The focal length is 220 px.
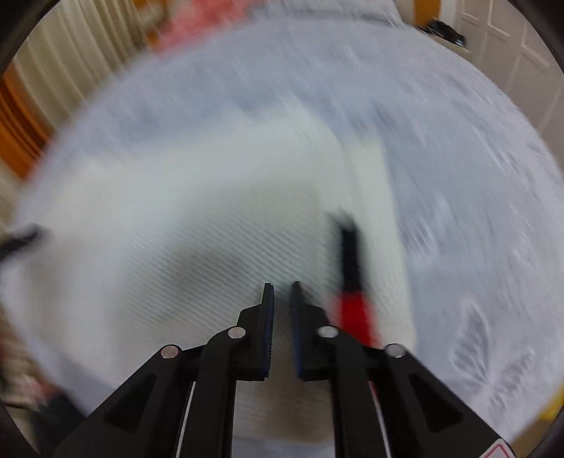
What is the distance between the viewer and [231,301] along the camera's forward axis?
0.447ft

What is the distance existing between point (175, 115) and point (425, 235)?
33.2 cm

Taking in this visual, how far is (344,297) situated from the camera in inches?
5.23

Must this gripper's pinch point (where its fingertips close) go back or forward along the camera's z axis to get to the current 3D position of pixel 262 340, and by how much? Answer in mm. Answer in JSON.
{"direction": "back", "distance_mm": 51}

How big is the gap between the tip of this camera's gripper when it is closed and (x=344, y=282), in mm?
40

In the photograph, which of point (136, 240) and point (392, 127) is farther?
point (392, 127)

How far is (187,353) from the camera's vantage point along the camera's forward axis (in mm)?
72

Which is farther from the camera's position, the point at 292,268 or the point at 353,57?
the point at 353,57

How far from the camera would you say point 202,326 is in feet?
0.425

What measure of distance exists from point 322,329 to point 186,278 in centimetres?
10.7

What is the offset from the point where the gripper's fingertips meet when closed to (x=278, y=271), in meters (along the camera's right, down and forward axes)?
(-0.004, -0.014, 0.014)

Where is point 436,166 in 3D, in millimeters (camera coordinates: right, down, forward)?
(154, -71, 171)

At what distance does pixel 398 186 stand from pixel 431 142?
0.311 ft

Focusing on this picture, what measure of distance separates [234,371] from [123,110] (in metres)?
0.510

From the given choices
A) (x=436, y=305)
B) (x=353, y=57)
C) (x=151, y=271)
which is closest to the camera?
(x=436, y=305)

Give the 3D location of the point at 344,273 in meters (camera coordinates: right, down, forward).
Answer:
(0.040, 0.024, 0.139)

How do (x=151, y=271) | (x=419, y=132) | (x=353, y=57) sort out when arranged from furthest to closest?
1. (x=353, y=57)
2. (x=419, y=132)
3. (x=151, y=271)

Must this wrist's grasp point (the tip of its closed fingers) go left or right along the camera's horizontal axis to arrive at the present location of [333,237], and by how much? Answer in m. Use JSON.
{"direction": "right", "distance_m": 0.034}

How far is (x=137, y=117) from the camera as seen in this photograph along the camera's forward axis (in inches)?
10.91

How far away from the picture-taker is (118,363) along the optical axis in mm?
115

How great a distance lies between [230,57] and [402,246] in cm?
48.2

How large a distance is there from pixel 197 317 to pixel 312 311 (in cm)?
8.2

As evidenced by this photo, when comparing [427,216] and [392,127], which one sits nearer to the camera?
[427,216]

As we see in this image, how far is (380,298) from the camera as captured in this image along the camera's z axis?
13.0cm

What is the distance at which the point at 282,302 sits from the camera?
5.29 inches

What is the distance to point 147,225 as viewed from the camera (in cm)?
16.9

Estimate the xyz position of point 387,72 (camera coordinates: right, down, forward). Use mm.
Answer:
(183, -288, 268)
